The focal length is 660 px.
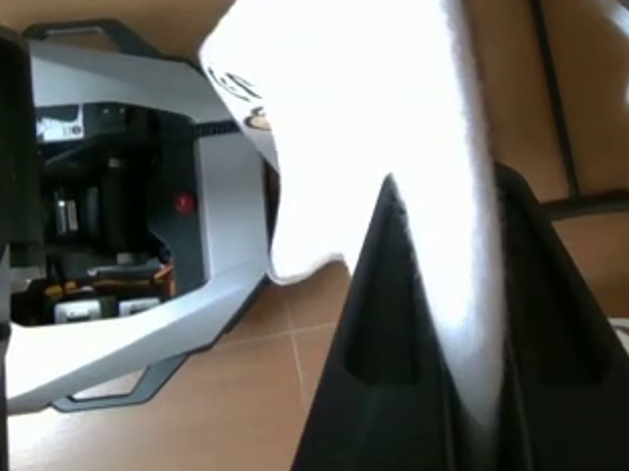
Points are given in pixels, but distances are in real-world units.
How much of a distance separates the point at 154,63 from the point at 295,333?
0.543 meters

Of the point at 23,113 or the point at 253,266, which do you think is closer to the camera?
the point at 23,113

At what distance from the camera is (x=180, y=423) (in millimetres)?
1263

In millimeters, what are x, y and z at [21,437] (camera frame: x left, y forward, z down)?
(520, 1259, 363)

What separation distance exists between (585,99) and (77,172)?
91.6cm

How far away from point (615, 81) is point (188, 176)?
818mm

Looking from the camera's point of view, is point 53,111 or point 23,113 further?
point 53,111

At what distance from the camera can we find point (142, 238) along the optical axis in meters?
1.077

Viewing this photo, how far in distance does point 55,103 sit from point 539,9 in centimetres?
87.7

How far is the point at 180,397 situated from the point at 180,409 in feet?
0.074

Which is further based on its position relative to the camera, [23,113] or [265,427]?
[265,427]

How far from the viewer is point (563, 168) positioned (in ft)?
3.925

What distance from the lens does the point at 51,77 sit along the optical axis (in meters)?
1.078

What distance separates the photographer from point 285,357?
4.135 feet

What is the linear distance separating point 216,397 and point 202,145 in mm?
497

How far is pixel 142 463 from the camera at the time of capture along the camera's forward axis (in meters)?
1.264

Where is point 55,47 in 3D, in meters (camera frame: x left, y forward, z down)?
(0.409, 1.090, -0.303)

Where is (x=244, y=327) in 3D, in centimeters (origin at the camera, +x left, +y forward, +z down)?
(12.5, 125.8, 17.1)

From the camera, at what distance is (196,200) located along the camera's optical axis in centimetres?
105.9

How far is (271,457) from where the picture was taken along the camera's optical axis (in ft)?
4.150

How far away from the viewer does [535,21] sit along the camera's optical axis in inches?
47.23
